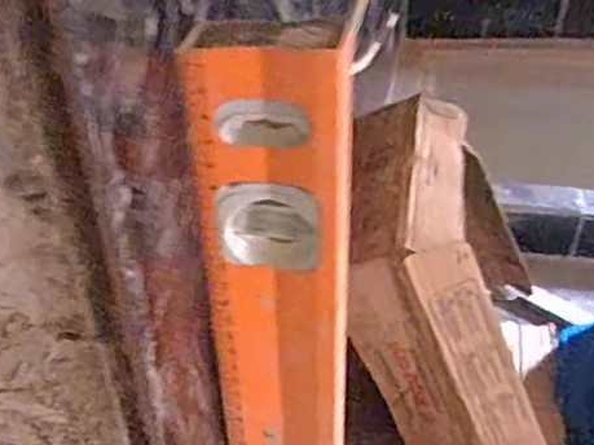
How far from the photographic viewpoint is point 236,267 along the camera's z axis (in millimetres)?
311

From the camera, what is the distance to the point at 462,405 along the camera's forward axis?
714mm

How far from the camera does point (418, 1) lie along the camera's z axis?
61.59 inches

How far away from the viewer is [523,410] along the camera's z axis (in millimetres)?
733

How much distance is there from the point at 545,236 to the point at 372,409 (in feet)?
1.414

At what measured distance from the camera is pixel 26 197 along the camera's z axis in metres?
0.220

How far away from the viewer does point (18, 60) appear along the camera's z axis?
19.4cm

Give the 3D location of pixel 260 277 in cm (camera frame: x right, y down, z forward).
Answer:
(-1.6, 2.4, 31.4)

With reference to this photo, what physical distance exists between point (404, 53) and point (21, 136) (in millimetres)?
1405

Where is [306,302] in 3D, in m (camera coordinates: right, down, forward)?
(0.003, 0.034, 0.316)

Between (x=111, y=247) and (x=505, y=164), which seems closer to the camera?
(x=111, y=247)

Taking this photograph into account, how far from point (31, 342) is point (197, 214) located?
0.083 meters

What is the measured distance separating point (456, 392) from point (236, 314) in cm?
43.7

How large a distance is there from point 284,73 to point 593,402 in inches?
28.06

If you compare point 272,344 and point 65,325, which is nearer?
point 65,325

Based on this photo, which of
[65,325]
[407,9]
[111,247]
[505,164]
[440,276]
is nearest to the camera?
[111,247]

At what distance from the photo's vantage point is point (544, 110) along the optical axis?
1681 mm

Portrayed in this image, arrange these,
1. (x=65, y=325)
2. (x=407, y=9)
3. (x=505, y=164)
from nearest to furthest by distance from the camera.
(x=65, y=325) < (x=407, y=9) < (x=505, y=164)

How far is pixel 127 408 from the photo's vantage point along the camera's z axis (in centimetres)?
27.3

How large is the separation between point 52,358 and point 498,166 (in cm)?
156.7

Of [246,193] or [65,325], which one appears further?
[246,193]

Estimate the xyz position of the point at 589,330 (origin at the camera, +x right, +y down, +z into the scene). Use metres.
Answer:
(0.338, 0.130, 0.906)

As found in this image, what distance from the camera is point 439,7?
1571 millimetres
